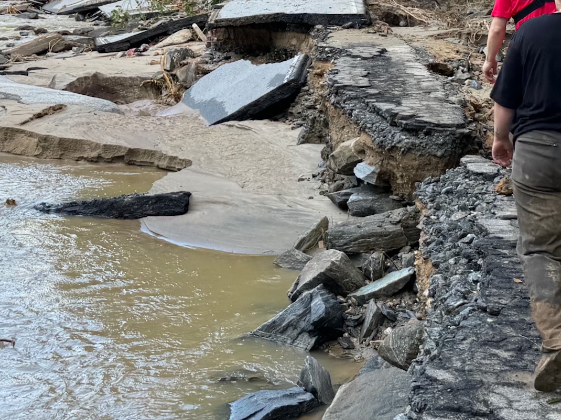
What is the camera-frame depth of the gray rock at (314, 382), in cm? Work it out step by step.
Opposite edges: (302, 368), (334, 394)
True size across the view: about 23.9 cm
Size in the image = sqrt((334 - 302)^2 + (394 - 368)^2) = 41 px
Focal length: about 950 px
Distance = focal length * true size / size in the image = 950 * 23.9 / 41 = 553.8 cm
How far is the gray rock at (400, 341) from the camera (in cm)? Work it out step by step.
Opposite edges: (418, 320), (390, 363)
True size across the view: about 30.2 cm
Size in the image = sqrt((418 - 390)^2 + (363 - 320)^2) = 51 px
Distance = focal length * true size / size in the image = 950 * 30.2 / 51 = 562.5 cm
